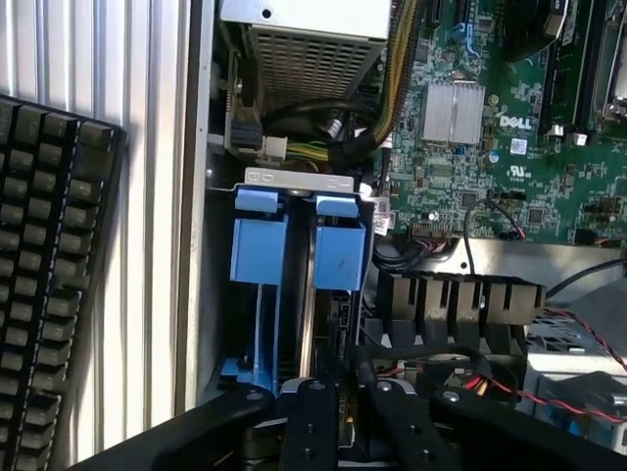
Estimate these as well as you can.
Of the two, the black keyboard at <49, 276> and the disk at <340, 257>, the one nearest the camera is the disk.
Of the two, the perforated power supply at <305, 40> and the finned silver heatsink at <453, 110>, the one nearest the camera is the perforated power supply.
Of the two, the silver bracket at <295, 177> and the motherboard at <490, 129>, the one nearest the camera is the silver bracket.
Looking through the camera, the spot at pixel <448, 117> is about 28.7 centimetres away.
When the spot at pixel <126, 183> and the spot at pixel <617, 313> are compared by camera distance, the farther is the spot at pixel <126, 183>.
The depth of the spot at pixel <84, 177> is 27.4 centimetres.
